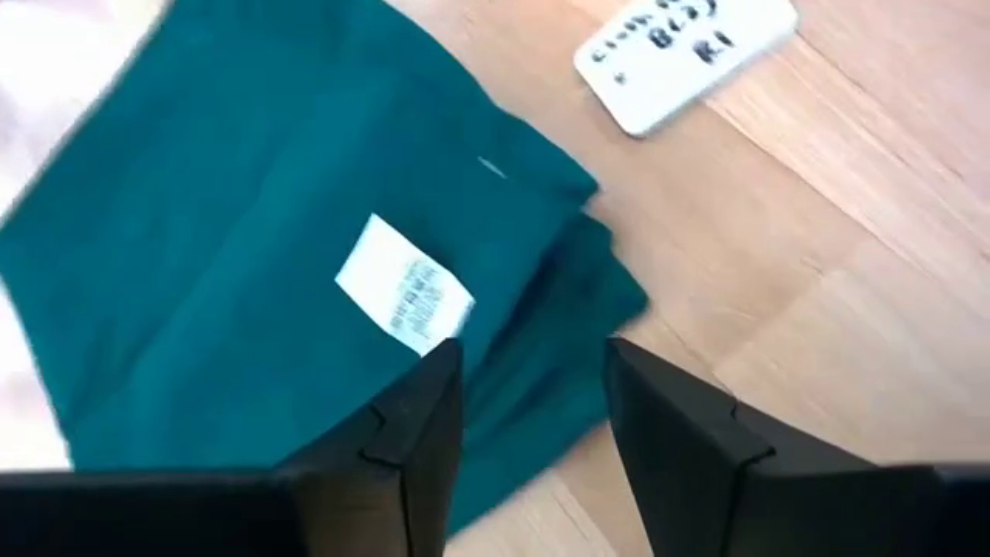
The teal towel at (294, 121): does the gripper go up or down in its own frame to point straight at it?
up
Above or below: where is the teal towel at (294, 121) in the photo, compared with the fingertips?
above
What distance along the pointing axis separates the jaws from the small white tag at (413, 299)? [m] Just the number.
0.049
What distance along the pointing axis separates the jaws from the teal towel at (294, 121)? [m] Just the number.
0.107
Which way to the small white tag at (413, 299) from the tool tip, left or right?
left
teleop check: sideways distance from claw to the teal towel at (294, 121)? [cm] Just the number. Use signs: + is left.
8.8
